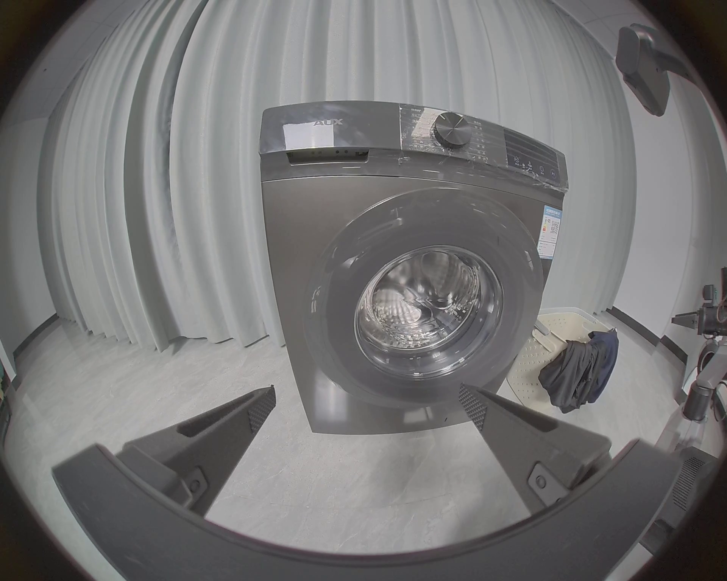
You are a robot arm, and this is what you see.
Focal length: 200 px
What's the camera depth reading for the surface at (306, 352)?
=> 16 in
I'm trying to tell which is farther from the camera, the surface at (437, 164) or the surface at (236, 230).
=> The surface at (236, 230)
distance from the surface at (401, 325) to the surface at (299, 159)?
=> 15 in
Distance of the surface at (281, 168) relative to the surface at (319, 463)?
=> 29 in
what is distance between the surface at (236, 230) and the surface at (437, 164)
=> 33 in
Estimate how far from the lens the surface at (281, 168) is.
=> 10 in
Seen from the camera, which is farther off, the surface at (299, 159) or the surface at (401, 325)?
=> The surface at (401, 325)
